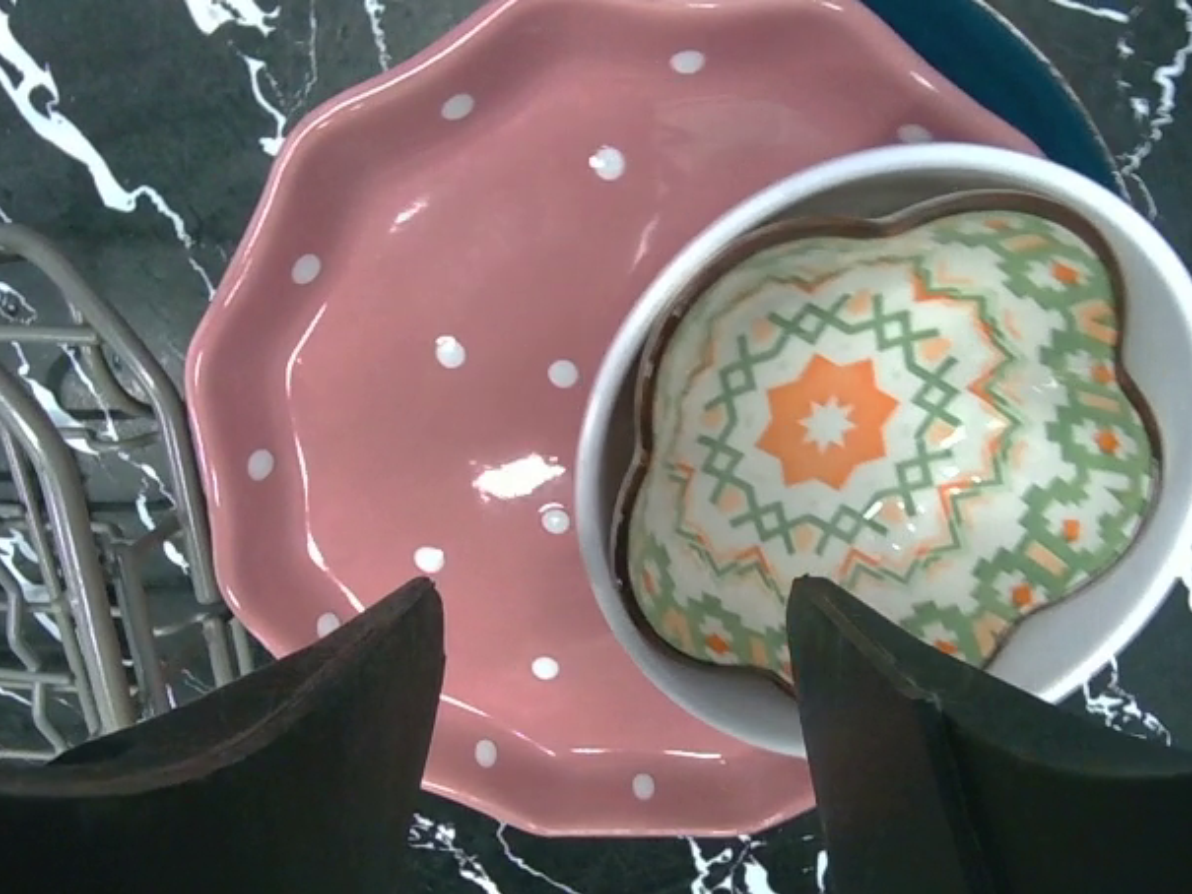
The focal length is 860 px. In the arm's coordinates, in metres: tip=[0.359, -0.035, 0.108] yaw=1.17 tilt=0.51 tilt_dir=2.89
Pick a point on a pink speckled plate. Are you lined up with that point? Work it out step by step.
Pink speckled plate: pixel (495, 186)
Going straight down, the gripper lands at: (583, 579)
Error right in the image ~ -0.022 m
Error up in the image ~ 0.065 m
Image right, in the arm's axes = (cos(yaw), sin(yaw)) = (cos(1.17), sin(1.17)) = (0.390, 0.921)
Image up, in the arm's axes = (-sin(yaw), cos(yaw)) = (-0.921, 0.390)
Move = error right * image right + error up * image up = -0.022 * (0.390, 0.921) + 0.065 * (-0.921, 0.390) = (-0.068, 0.005) m
Goal = tip + move = (0.359, -0.035) + (-0.068, 0.005) = (0.291, -0.030) m
Length of the move = sqrt((-0.068)**2 + 0.005**2) = 0.068 m
Lined up (within 0.02 m)? 0.068 >= 0.02, so no
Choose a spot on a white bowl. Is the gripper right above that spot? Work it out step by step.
White bowl: pixel (1070, 638)
Going straight down, the gripper lands at: (583, 579)
Error right in the image ~ 0.092 m
Error up in the image ~ -0.017 m
Image right, in the arm's axes = (cos(yaw), sin(yaw)) = (cos(1.17), sin(1.17)) = (0.390, 0.921)
Image up, in the arm's axes = (-sin(yaw), cos(yaw)) = (-0.921, 0.390)
Move = error right * image right + error up * image up = 0.092 * (0.390, 0.921) + (-0.017) * (-0.921, 0.390) = (0.052, 0.078) m
Goal = tip + move = (0.359, -0.035) + (0.052, 0.078) = (0.411, 0.043) m
Length of the move = sqrt(0.052**2 + 0.078**2) = 0.094 m
Lined up (within 0.02 m)? 0.094 >= 0.02, so no
